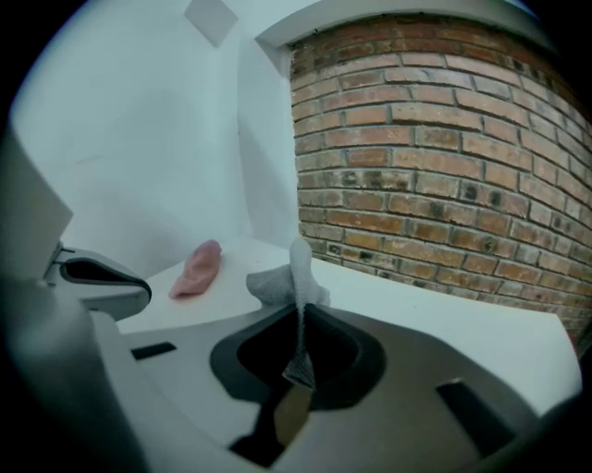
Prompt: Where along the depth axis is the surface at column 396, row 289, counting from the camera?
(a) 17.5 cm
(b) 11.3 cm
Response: (a) 17.5 cm

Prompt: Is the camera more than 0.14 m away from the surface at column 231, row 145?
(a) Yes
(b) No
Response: (a) Yes

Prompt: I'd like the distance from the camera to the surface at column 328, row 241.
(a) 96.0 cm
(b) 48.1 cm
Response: (b) 48.1 cm

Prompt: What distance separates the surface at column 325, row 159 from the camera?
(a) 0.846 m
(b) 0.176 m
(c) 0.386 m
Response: (c) 0.386 m

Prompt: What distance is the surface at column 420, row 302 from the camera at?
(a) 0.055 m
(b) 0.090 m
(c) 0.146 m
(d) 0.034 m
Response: (c) 0.146 m

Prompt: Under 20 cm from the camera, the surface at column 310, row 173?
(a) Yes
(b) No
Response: (b) No

